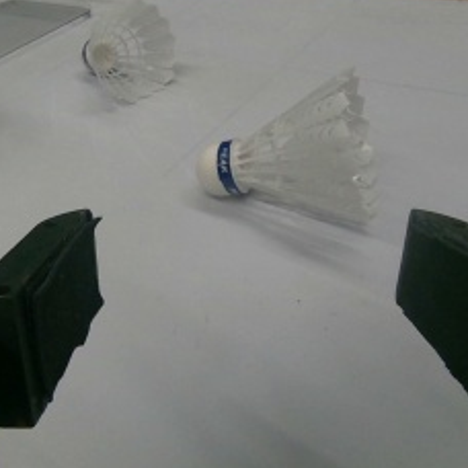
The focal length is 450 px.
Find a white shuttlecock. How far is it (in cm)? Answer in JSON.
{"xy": [302, 163], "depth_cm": 17.3}
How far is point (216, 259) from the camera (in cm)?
19.1
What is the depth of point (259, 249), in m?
0.191
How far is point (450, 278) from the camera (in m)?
0.083
